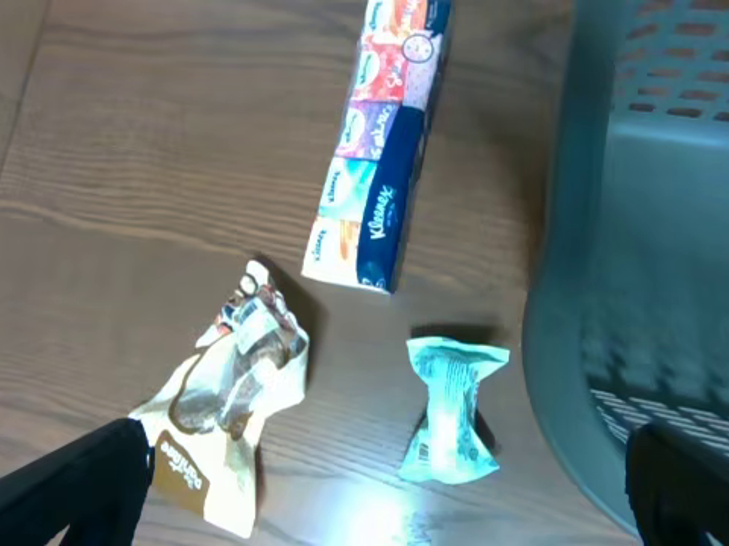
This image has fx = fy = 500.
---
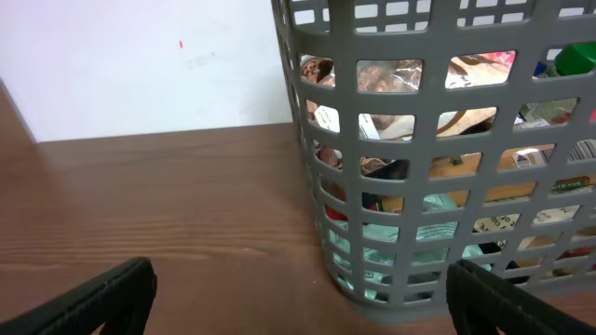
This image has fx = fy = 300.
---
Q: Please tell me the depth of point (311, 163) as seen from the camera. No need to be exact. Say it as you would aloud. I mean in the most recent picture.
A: Eighteen centimetres.
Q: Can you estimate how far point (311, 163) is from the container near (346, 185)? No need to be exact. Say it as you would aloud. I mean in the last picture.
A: Three centimetres.
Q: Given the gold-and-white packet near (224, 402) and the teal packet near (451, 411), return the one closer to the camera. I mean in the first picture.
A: The teal packet.
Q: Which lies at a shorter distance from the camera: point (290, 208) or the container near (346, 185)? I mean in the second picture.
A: The container near (346, 185).
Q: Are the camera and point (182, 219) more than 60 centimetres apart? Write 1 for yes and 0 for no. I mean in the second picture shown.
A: 0
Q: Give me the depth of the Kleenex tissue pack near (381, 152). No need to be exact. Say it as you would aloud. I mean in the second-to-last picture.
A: Forty-two centimetres.
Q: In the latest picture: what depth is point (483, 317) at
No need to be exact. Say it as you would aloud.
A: Eight centimetres.
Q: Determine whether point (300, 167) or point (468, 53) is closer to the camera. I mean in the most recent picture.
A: Point (468, 53).
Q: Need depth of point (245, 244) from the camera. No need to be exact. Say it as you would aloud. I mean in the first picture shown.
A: Forty-nine centimetres.
